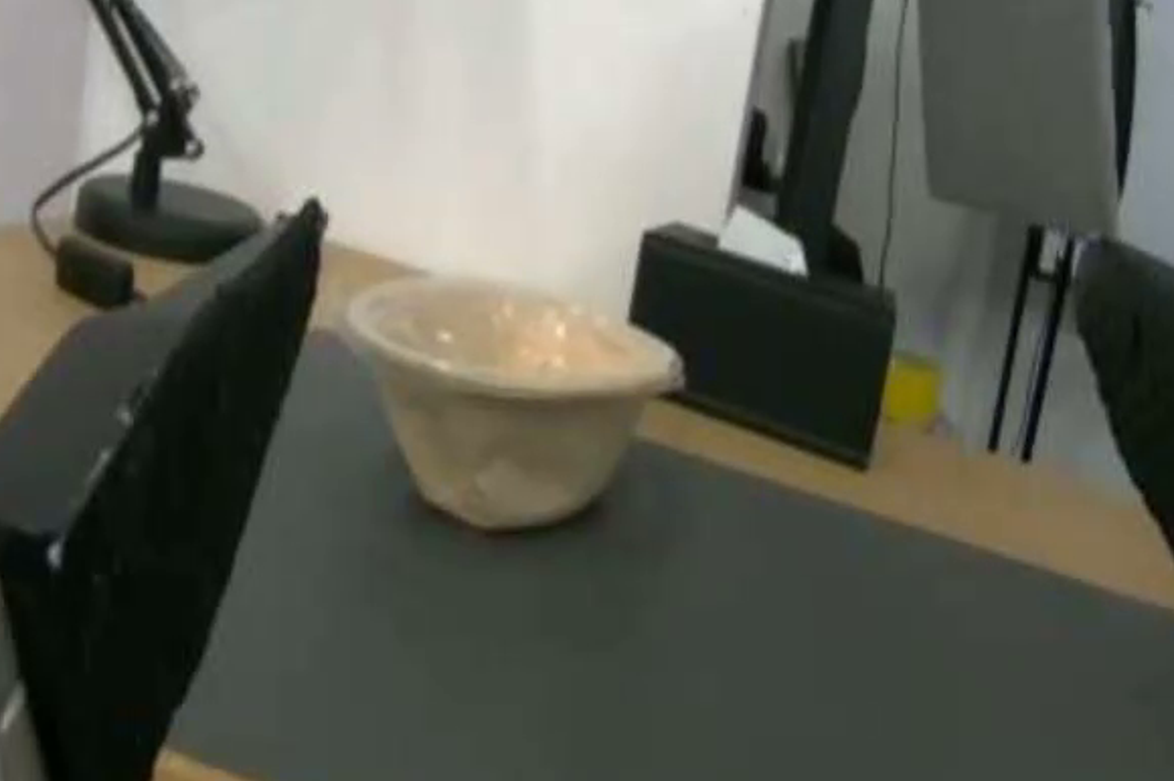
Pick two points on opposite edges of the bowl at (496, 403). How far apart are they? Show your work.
Real size: about 13.4 cm
Opposite edges: (365, 353), (624, 453)
Apparent size = sqrt((624 - 365)^2 + (453 - 353)^2) = 278 px
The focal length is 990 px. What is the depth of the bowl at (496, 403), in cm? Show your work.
Distance = focal length * real size / apparent size = 990 * 13.4 / 278 = 47.7 cm
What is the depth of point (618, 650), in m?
0.421
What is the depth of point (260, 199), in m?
1.009
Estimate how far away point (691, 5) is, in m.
0.925
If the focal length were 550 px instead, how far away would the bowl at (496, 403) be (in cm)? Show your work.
Distance = focal length * real size / apparent size = 550 * 13.4 / 278 = 26.5 cm
